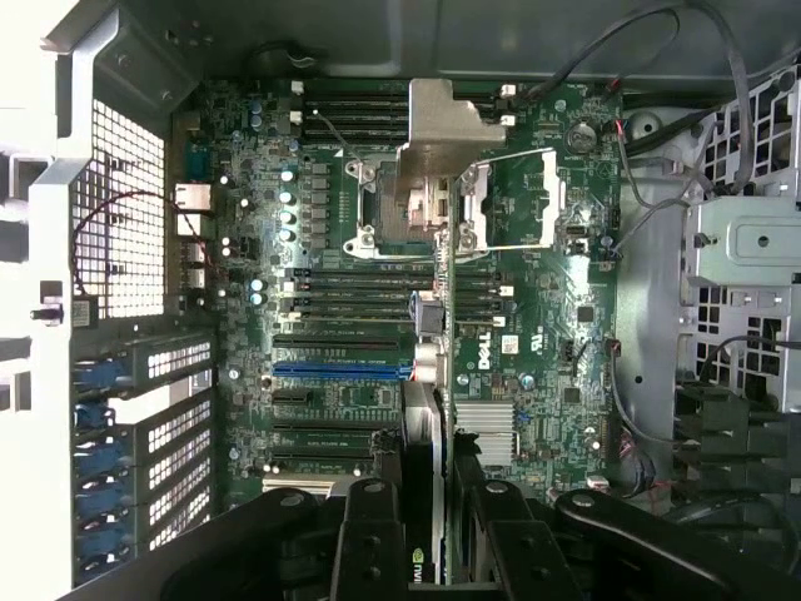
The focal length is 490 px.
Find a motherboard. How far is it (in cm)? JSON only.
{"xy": [363, 278], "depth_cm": 35.0}
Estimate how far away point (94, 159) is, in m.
0.242
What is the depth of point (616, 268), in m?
0.349
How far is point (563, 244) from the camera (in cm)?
34.9
